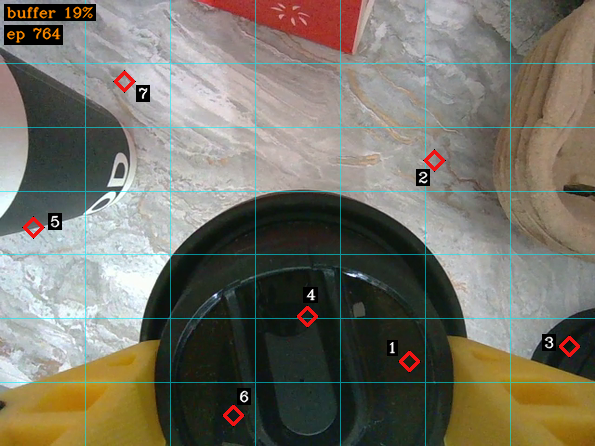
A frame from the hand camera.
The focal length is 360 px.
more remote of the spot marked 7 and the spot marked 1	spot marked 7
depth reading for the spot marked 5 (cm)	15.3
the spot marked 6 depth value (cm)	8.2
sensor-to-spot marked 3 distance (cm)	19.0
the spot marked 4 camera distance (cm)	8.1
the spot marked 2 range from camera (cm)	20.2
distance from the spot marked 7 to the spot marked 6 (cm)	20.0
